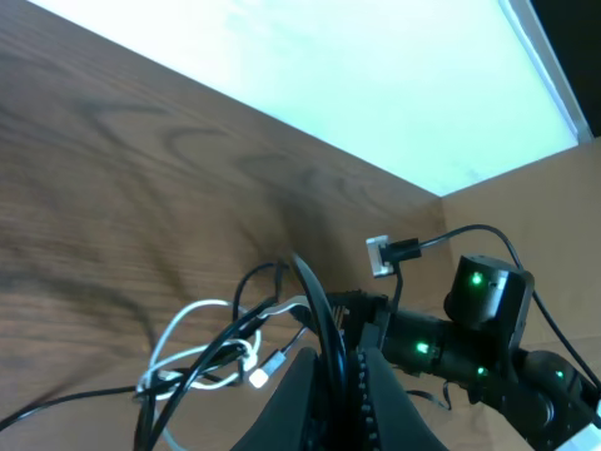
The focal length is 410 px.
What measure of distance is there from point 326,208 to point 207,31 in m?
0.327

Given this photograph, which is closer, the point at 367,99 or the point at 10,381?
the point at 10,381

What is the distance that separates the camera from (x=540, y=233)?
89.2 centimetres

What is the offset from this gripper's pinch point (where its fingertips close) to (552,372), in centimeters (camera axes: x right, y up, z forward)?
(20.6, -9.2, 23.0)

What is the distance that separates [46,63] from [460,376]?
506 mm

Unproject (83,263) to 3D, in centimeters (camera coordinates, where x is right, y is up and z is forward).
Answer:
(-20.0, -3.5, 39.7)

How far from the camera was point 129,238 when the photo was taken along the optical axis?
1.430 ft

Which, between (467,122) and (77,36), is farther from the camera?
(467,122)

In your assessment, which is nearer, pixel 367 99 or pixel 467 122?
pixel 367 99

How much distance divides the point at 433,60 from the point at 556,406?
46.0 centimetres

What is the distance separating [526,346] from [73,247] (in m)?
0.909

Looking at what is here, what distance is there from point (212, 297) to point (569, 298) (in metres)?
0.776

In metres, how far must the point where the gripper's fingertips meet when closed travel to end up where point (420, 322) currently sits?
0.318

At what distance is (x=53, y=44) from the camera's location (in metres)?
0.438

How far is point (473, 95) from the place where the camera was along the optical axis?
0.652 m

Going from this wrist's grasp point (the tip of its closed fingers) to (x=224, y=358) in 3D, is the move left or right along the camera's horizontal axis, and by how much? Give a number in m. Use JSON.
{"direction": "left", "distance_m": 0.078}

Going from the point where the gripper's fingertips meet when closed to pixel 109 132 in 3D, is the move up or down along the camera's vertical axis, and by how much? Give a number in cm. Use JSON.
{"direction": "up", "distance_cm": 13.4}

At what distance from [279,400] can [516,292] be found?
33.9 cm

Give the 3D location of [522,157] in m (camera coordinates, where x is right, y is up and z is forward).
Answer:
(0.522, 0.160, 0.904)

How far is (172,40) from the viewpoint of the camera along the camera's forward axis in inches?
19.55

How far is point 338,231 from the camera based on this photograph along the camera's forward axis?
70.6 centimetres

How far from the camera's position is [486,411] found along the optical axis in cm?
92.3

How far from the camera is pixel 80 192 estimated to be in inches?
16.29

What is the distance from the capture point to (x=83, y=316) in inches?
15.10

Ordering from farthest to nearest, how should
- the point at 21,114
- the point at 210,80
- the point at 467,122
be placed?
the point at 467,122 → the point at 210,80 → the point at 21,114

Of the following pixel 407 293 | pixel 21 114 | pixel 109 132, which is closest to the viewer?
pixel 21 114

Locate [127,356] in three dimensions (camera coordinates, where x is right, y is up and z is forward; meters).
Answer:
(-0.162, -0.124, 0.400)
